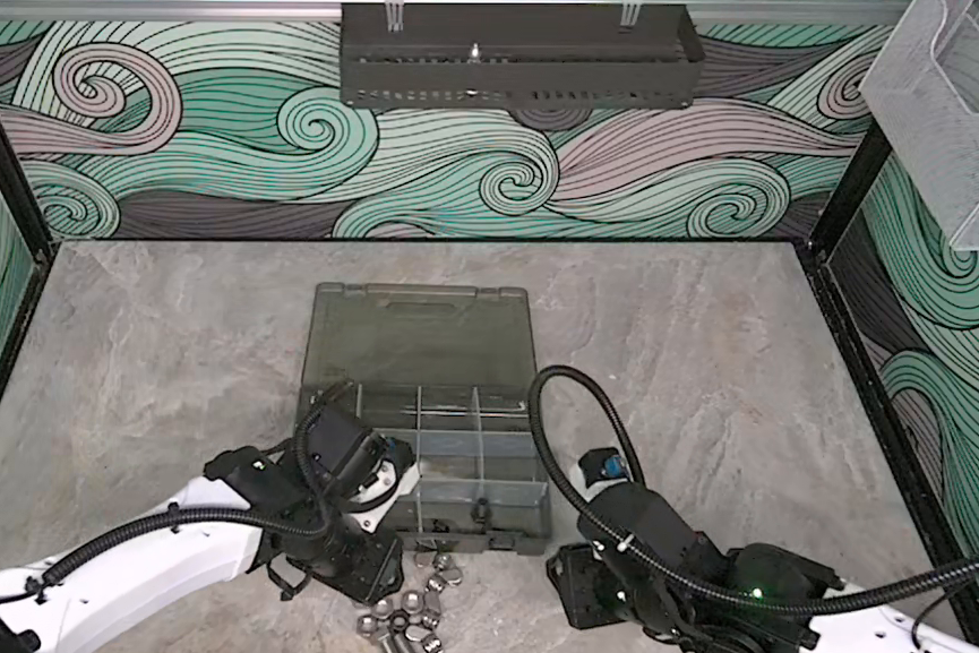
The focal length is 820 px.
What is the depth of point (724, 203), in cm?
123.5
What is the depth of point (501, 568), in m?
0.915
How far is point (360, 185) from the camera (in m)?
1.187
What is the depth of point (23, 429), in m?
1.027
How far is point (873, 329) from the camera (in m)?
1.163
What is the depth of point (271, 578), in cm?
66.1
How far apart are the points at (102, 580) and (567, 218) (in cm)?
93.3
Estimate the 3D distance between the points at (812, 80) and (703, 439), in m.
0.490
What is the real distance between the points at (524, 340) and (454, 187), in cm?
25.9
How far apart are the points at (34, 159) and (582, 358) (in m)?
0.809
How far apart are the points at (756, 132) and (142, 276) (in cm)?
89.3
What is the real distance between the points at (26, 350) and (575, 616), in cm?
80.1
